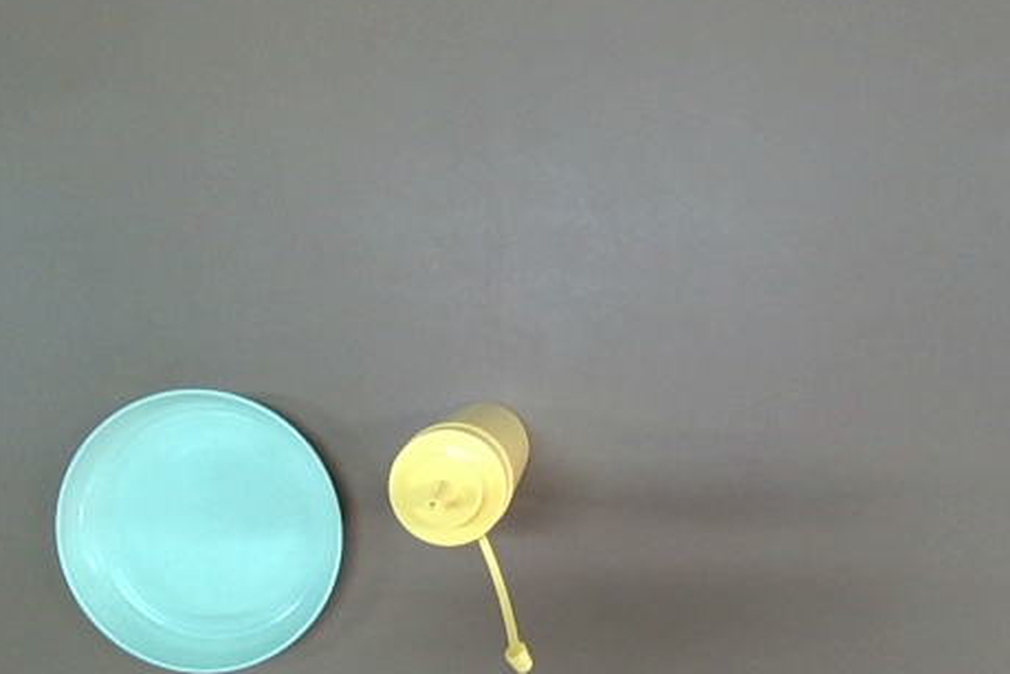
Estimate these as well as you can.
Looking at the picture, what's the actual width of the mint-green plate? Answer: It measures about 19.8 centimeters.
